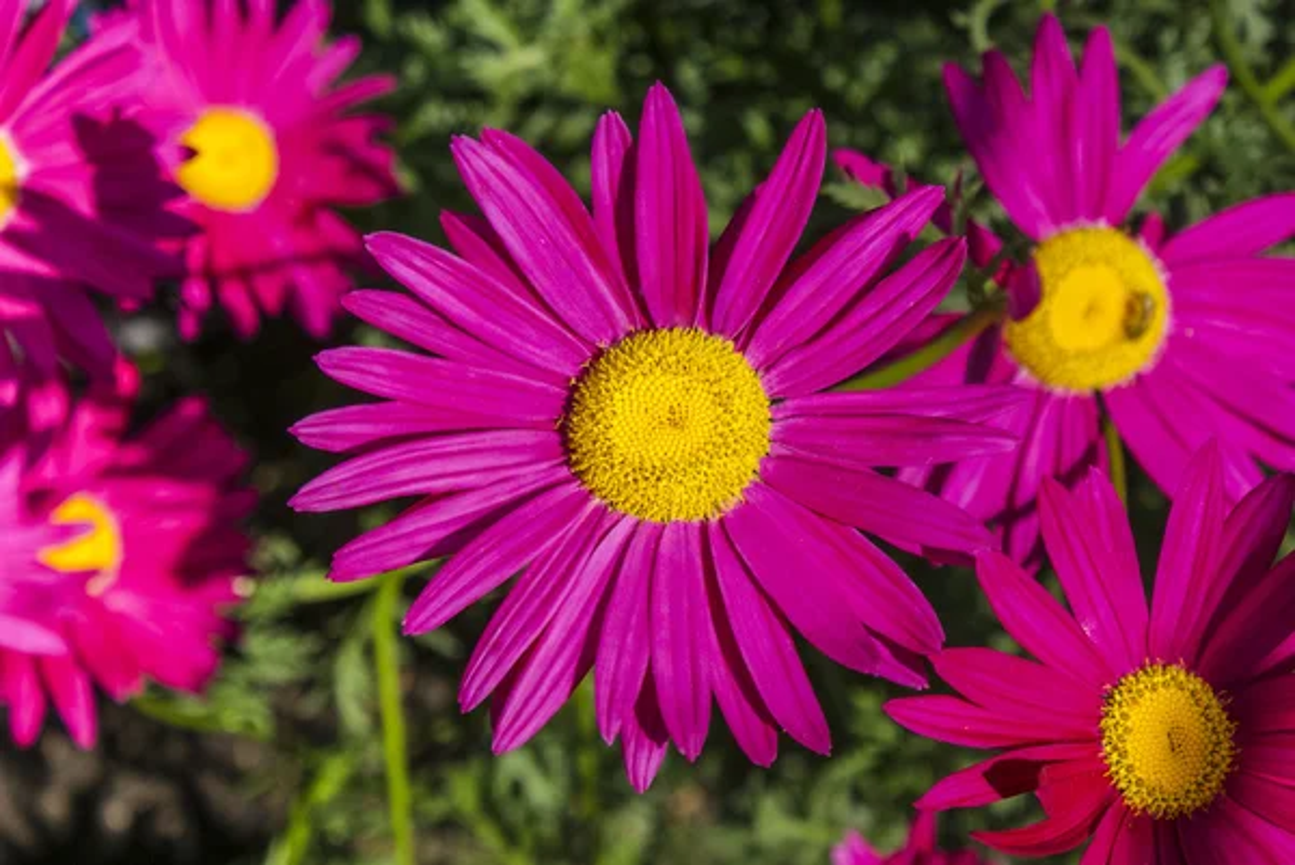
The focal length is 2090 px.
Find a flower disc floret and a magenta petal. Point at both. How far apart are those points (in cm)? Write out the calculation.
Flower disc floret: at (668, 426), depth ≈ 21.3 cm
Magenta petal: at (430, 469), depth ≈ 21.1 cm
Gap in the image plane ≈ 2.4 cm
Depth gap = 21.3 - 21.1 = 0.2 cm
Straight-line distance = √(gap in the image plane² + depth gap²) = √(2.4² + 0.2²) = 2.4 cm
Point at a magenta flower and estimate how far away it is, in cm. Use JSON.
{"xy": [650, 443], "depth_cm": 21.4}
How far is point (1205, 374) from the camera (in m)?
0.239
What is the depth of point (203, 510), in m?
0.286
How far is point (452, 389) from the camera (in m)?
0.213
